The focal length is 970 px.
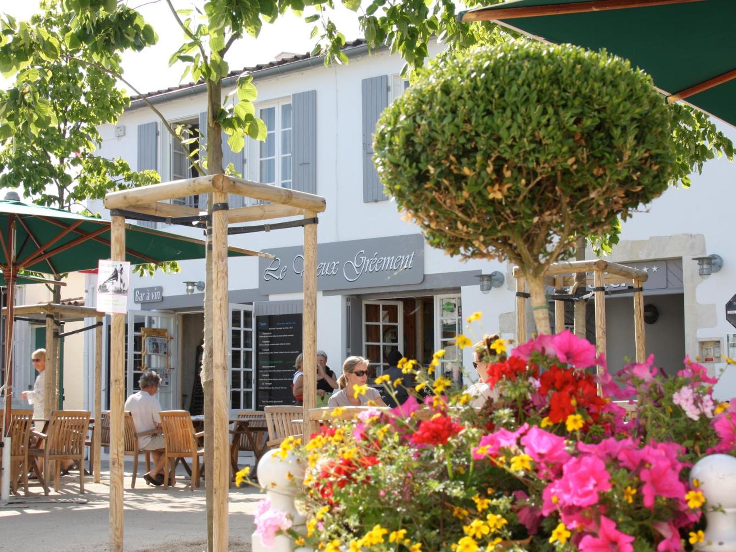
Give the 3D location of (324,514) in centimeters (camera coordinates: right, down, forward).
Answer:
(-13, 71, 288)

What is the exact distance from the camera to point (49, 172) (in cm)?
1213

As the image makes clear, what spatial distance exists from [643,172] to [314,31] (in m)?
3.69

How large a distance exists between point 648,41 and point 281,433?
5.39m

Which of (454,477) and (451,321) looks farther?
(451,321)

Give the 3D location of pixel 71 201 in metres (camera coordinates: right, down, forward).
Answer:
(-3.84, -0.97, 12.50)

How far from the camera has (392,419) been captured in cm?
313

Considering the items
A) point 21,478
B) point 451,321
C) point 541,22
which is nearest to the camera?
point 541,22

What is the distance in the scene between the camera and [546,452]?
101 inches

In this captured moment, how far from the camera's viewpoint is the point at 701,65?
187 inches

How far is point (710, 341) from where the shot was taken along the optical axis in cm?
1082

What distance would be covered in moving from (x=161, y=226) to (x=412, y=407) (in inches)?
515

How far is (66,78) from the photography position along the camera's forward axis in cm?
1156

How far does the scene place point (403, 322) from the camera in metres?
14.5

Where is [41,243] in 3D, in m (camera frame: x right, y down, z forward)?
(-3.14, -0.31, 9.30)

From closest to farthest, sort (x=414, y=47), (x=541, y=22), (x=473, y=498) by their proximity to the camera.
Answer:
(x=473, y=498) → (x=541, y=22) → (x=414, y=47)

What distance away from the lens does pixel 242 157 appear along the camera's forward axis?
15187 millimetres

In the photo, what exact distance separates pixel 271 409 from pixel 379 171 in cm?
559

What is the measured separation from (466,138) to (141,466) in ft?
36.4

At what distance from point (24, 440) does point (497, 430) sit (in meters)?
7.22

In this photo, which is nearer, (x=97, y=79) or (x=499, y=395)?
(x=499, y=395)

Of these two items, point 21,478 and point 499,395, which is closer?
point 499,395

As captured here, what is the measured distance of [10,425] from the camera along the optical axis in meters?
8.80
